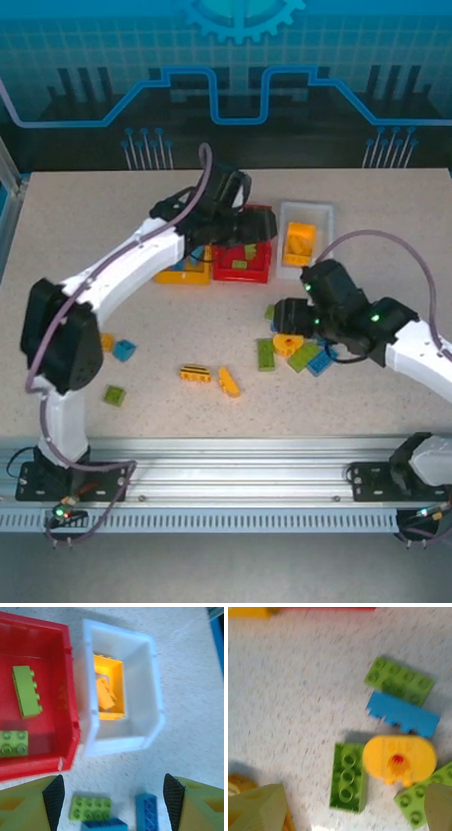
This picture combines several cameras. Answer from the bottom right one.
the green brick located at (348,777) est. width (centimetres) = 3.4
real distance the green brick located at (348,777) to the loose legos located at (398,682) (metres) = 0.105
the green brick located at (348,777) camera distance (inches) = 9.0
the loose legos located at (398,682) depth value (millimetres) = 234
